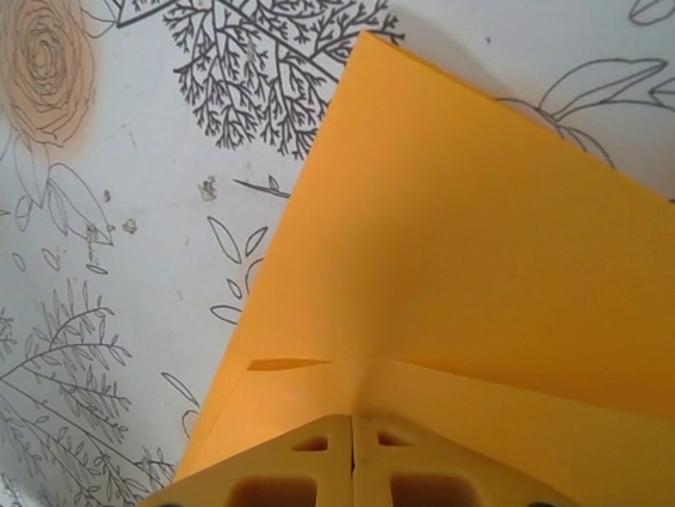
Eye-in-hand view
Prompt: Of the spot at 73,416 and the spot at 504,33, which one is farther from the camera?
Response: The spot at 73,416.

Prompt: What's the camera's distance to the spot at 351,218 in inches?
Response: About 3.3 inches.

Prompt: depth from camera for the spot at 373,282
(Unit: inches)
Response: About 3.3 inches.

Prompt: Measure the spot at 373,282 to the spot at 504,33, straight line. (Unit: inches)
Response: About 1.5 inches.

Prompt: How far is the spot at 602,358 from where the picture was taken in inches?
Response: About 2.6 inches.

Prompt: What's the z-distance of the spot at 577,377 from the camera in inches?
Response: About 2.7 inches.

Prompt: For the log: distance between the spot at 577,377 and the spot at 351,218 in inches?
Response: About 1.5 inches.

